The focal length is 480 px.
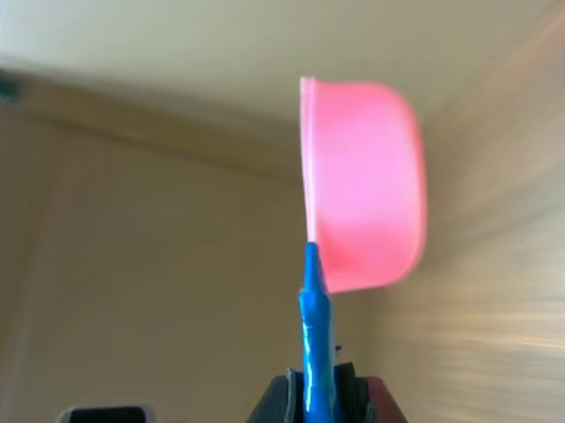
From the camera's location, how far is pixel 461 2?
54.2 centimetres

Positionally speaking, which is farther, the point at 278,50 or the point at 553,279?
the point at 278,50

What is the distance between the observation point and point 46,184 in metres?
0.836

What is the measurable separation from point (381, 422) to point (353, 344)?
2.768 ft

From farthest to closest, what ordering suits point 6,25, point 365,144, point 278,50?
1. point 6,25
2. point 278,50
3. point 365,144

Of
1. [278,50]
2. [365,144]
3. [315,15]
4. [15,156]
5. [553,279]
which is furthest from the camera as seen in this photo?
[15,156]

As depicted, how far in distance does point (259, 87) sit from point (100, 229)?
0.358 meters

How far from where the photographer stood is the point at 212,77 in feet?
2.625

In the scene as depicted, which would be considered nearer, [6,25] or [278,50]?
[278,50]

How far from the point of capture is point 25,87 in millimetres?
861

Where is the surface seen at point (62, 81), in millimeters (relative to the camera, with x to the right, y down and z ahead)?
(-379, -226, 876)

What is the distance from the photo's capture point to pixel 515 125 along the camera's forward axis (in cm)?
55.0

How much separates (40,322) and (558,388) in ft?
2.441

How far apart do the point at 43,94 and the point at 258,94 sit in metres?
0.370

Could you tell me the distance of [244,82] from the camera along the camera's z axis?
0.797 metres

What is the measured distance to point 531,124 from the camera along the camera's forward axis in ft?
1.696

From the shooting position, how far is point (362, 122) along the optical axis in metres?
0.139

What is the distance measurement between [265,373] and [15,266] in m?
0.444

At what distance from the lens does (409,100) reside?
2.482 ft

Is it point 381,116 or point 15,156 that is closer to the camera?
point 381,116

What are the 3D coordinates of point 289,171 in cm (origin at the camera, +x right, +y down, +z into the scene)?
(1.6, -7.7, 92.0)

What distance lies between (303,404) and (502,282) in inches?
19.42

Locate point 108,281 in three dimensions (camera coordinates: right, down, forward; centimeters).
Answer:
(-28.7, 11.7, 82.2)
